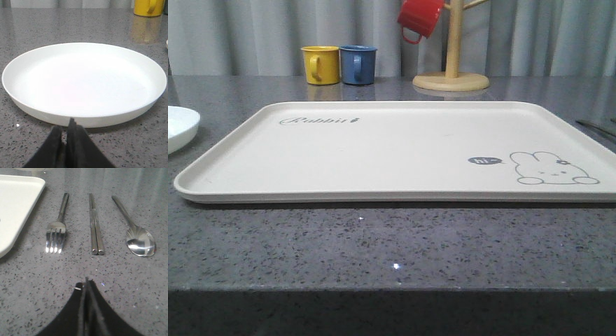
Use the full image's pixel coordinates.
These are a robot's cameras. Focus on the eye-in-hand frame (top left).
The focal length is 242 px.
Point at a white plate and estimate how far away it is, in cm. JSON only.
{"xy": [84, 83], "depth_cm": 29.2}
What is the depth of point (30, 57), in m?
0.331
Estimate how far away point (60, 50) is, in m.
0.357
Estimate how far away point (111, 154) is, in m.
0.191
